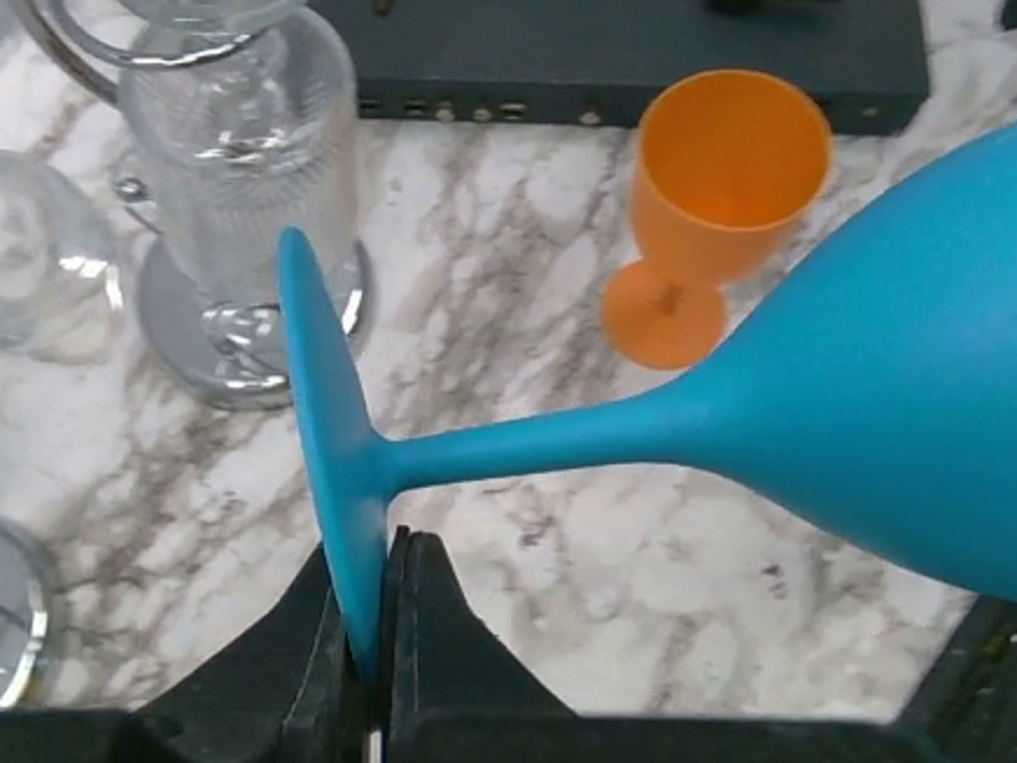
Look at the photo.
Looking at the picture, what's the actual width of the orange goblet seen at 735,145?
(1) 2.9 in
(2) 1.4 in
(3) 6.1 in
(1) 2.9 in
